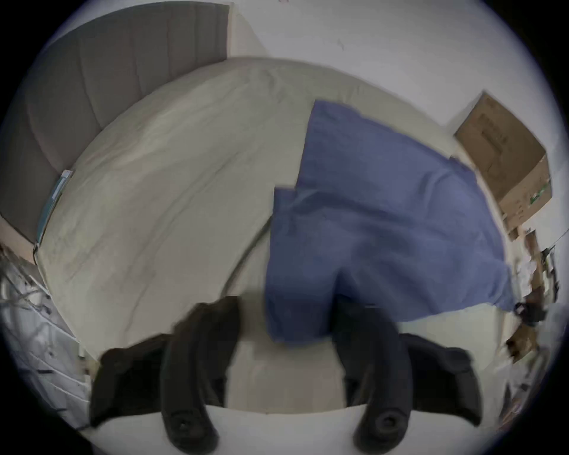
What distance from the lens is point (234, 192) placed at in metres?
0.136

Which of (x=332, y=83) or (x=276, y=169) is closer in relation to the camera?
(x=276, y=169)

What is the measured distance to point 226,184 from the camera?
0.455 feet

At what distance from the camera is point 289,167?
162mm

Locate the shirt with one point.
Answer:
(378, 222)

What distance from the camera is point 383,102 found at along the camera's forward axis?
15.79 inches

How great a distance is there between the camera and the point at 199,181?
0.136 meters

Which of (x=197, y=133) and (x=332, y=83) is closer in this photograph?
(x=197, y=133)

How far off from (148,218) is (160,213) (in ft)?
0.041

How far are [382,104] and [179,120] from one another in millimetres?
554

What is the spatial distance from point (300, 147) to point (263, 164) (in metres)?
0.058

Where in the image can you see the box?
(505, 154)

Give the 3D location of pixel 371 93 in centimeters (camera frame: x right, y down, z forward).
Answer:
(32.1, -49.8, 43.5)

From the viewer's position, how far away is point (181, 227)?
112 mm

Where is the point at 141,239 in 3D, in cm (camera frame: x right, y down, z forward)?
(-11.3, 0.9, 10.1)

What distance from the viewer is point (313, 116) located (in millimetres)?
230

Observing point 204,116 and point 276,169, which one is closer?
point 276,169

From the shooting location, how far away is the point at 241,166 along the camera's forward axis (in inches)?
5.99

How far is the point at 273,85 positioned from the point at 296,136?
0.755 ft

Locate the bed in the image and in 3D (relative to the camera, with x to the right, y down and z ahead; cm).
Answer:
[172,191], at (-10.1, -3.3, 12.7)
